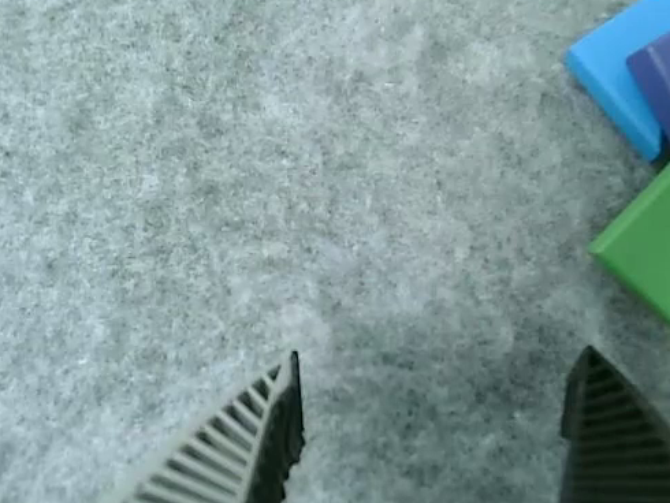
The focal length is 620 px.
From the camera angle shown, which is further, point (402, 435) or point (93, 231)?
point (93, 231)

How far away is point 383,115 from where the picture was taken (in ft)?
0.493

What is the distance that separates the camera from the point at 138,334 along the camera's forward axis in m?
0.145

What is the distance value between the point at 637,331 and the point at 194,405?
95mm

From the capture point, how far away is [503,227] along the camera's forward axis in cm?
13.6

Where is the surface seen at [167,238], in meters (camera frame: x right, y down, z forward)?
(-0.040, -0.003, 0.151)

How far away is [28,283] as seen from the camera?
15.5 cm

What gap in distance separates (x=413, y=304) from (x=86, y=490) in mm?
83

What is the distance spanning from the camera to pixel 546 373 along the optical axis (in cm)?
12.4

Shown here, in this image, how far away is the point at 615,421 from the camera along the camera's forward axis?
0.097 m

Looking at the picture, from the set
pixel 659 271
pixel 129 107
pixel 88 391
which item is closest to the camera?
pixel 659 271

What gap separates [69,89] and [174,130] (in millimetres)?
34

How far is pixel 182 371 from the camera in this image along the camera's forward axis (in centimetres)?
14.0

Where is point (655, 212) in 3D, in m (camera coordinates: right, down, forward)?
(0.061, -0.007, 0.117)

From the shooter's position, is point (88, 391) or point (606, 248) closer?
point (606, 248)

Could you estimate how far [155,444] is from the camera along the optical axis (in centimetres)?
13.7

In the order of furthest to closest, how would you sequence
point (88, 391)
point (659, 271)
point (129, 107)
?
1. point (129, 107)
2. point (88, 391)
3. point (659, 271)

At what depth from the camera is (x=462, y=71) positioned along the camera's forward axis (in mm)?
150

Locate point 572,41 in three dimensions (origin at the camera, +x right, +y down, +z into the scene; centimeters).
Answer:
(5.6, -4.9, 14.6)

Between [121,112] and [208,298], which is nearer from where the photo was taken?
[208,298]

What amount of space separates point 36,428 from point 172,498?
73 mm

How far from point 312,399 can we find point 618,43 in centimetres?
10.2

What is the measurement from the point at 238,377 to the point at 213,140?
0.197ft
